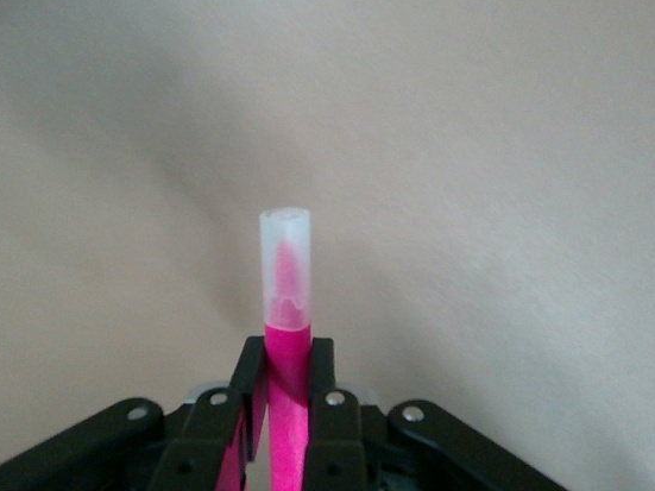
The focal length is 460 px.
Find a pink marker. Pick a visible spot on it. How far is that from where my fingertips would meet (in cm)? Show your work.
Where the fingertips would meet: pixel (289, 385), depth ≈ 16.4 cm
Pink marker: pixel (284, 228), depth ≈ 13.6 cm
Forward = object depth - fingertip depth = 13.6 - 16.4 = -2.8 cm
Right of the fingertips ≈ 0.0 cm
Down from the fingertips ≈ -5.7 cm
Total distance = sqrt(forward^2 + right^2 + down^2) = sqrt((-2.8)^2 + 0.0^2 + (-5.7)^2) = 6.4 cm
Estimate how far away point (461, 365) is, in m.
0.30
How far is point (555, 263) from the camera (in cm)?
28.0
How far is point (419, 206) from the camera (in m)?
0.28
